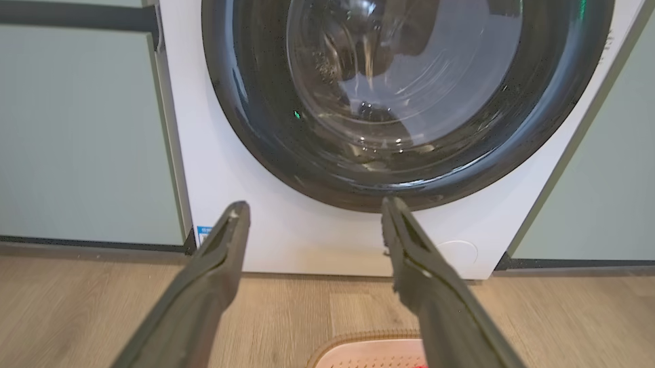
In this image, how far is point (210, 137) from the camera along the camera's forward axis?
0.481m

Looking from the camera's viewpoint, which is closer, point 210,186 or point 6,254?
point 210,186

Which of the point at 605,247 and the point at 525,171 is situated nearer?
the point at 525,171

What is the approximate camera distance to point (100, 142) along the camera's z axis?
1.609 feet

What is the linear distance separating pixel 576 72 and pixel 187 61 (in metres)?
0.498

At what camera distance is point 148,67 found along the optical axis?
1.392 feet

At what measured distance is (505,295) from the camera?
2.388 feet

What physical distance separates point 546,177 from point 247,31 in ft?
1.740

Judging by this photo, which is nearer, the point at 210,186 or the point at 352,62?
the point at 352,62

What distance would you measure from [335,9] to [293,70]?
94mm

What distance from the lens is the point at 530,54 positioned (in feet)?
1.370

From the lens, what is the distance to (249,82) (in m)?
0.416

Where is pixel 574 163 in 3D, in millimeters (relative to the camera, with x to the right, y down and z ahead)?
(425, -35, 561)

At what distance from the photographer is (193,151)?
1.624 feet

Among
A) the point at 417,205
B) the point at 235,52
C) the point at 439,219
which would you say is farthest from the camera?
the point at 439,219

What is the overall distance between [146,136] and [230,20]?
234mm

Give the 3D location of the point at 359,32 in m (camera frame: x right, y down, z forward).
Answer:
(0.043, -0.201, 0.430)

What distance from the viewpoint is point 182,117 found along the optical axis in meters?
0.462

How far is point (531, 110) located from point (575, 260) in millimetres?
472

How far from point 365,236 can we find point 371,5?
1.259 feet

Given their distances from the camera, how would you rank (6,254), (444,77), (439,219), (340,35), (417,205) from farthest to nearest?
(6,254) → (439,219) → (417,205) → (444,77) → (340,35)

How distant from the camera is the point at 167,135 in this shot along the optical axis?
0.487 metres

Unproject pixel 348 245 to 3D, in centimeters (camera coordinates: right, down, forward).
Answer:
(3.9, 11.6, 62.9)
